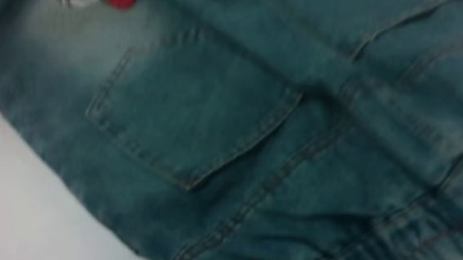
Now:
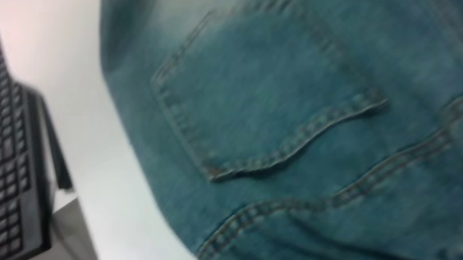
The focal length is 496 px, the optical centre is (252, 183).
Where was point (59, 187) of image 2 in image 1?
out of view
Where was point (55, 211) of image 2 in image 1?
out of view
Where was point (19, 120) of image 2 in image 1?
out of view
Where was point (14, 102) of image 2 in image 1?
out of view
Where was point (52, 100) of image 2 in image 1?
out of view
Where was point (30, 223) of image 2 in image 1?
out of view
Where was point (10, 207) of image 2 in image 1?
out of view
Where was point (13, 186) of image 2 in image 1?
out of view
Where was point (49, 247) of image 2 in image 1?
out of view
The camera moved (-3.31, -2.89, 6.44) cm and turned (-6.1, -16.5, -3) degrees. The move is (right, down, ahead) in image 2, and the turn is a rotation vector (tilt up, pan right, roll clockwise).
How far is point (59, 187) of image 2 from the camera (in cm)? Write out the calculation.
Match in image 1: out of view, so can't triangulate
Depth ~ 62.5 cm
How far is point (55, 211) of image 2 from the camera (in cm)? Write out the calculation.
Match in image 1: out of view, so can't triangulate
Depth ~ 64.2 cm
